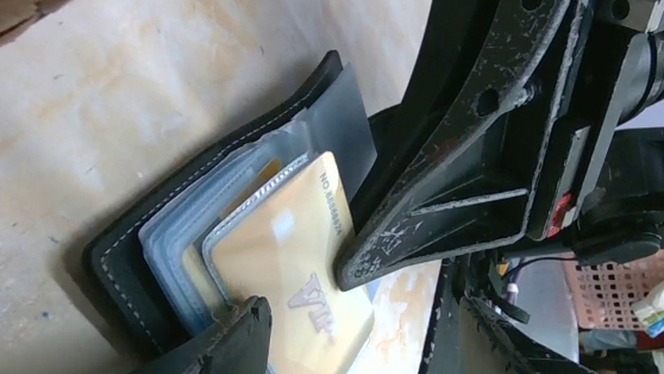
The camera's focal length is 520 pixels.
The gap from the gripper tips to the gold credit card at <295, 278> is around 2.9 centimetres.
